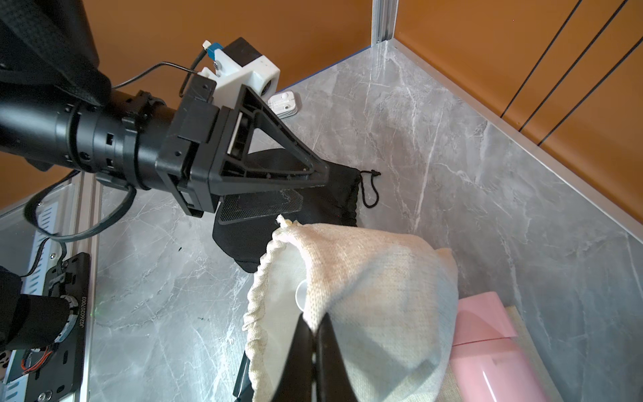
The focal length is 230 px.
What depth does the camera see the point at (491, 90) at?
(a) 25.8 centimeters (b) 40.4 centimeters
b
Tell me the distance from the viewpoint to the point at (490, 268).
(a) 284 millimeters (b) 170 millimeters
a
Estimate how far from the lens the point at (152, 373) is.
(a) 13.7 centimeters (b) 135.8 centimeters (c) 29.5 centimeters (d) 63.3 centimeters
c
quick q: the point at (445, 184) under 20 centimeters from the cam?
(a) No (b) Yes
a
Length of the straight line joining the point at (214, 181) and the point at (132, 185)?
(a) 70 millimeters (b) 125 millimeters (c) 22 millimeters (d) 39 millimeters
a
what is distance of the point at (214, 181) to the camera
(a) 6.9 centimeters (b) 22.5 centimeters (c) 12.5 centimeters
c
